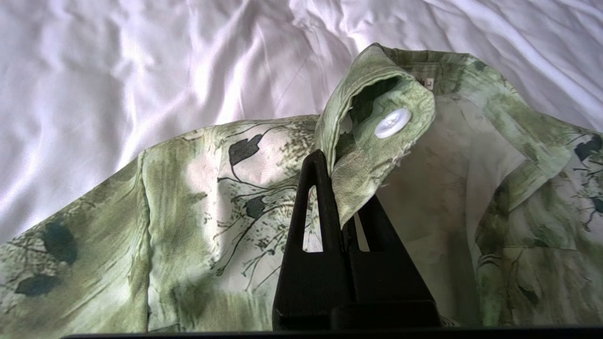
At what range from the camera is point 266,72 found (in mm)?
304

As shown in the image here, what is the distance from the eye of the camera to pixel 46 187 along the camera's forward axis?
9.19 inches

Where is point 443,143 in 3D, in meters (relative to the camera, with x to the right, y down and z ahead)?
(0.137, -0.030, 0.292)

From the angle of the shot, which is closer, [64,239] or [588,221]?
[64,239]

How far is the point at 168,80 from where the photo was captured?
28.3 cm

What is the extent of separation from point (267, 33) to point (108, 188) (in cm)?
22.0

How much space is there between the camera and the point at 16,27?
0.898 ft

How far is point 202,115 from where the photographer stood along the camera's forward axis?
276 millimetres

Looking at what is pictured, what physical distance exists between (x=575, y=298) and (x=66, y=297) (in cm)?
39.1

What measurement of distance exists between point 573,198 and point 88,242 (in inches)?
17.23

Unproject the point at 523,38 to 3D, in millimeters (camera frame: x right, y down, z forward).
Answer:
(305, -187, 412)

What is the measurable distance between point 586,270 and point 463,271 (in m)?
0.125

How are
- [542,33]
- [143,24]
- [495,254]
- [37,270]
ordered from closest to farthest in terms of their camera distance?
[37,270] → [495,254] → [143,24] → [542,33]

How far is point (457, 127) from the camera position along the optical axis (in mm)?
297

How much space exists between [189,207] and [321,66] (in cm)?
20.3

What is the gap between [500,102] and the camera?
0.293 metres

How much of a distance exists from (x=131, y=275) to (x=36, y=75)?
200mm

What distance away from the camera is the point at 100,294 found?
0.201 metres

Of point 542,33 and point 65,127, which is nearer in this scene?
point 65,127

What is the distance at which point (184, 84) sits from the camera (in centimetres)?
28.4

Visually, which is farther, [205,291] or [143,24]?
[143,24]

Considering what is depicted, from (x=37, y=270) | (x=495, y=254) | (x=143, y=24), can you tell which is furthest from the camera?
(x=143, y=24)

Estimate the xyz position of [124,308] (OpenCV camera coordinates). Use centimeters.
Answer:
(-11.6, 8.7, 19.7)
